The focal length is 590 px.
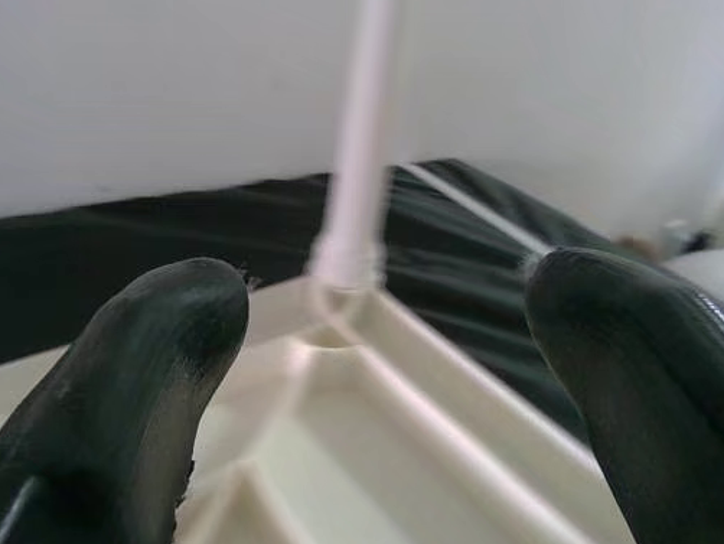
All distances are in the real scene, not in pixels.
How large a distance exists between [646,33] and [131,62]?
0.739m

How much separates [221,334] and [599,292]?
0.053 meters

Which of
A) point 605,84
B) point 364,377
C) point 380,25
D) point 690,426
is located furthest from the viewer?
point 605,84

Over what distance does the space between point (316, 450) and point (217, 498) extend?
59 mm

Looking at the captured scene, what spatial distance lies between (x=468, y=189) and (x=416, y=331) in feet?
1.310

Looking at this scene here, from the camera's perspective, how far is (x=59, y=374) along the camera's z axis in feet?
0.209

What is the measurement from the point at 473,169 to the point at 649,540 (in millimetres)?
767

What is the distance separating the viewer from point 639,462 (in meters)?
0.074

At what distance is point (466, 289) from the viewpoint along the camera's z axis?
1.801ft

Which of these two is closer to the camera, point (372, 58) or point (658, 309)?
point (658, 309)

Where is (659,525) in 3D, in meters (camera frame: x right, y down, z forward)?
(0.035, 0.030, 0.072)

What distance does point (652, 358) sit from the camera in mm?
69

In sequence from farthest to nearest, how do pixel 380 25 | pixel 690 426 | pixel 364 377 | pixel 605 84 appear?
pixel 605 84, pixel 364 377, pixel 380 25, pixel 690 426

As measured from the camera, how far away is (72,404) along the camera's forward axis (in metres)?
0.060

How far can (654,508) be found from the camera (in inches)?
2.84

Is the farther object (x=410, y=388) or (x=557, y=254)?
(x=410, y=388)

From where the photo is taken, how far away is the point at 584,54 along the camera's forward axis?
0.812 metres

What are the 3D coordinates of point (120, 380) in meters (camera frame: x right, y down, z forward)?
(-0.026, 0.012, 0.063)

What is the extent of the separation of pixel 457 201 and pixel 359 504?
0.511m

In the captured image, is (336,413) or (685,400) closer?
(685,400)

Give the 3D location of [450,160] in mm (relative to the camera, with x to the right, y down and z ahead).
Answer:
(119, -148, 785)

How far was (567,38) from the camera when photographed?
787mm

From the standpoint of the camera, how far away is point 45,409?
60 mm
